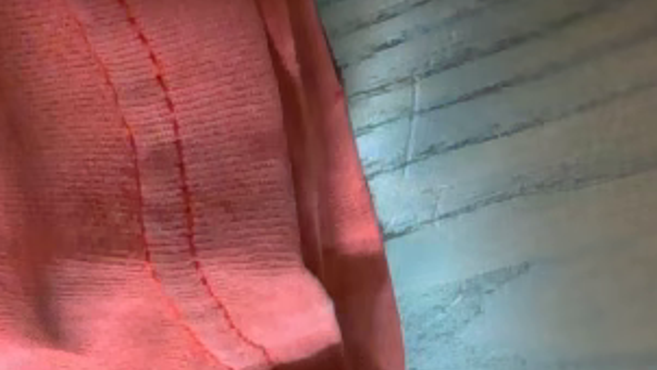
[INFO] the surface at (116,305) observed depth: 0.106 m.
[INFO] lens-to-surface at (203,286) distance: 0.103 m.
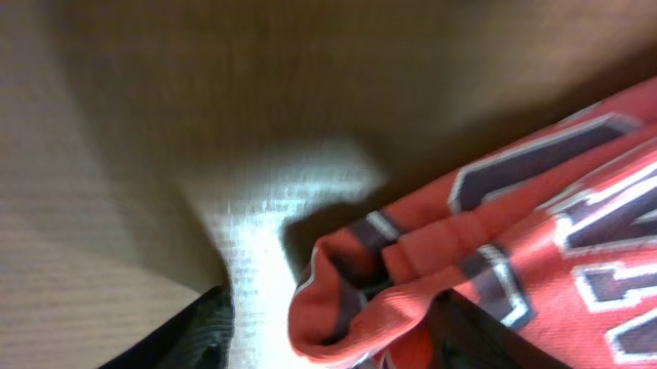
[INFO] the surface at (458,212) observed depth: 0.089 m.
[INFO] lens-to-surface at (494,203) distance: 0.087 m.
